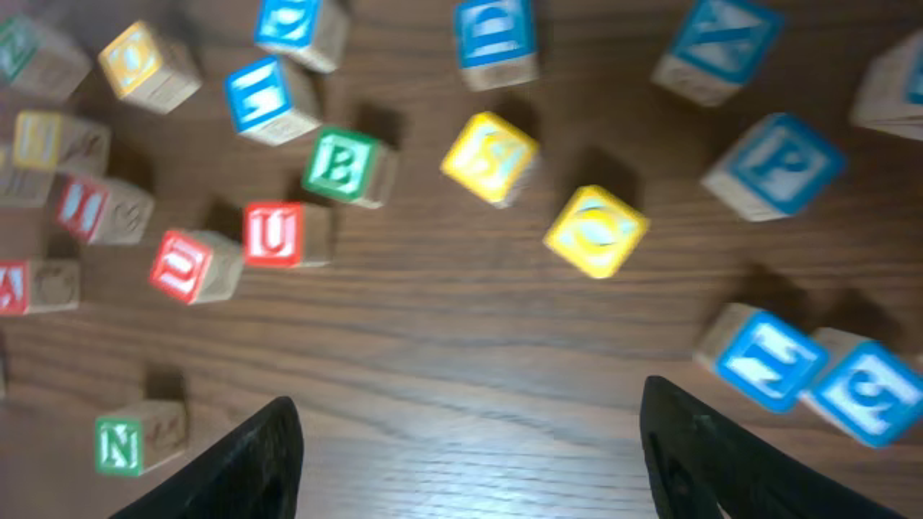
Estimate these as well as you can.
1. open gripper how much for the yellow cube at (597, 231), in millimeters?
32 millimeters.
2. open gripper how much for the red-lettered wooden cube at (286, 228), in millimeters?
42 millimeters.
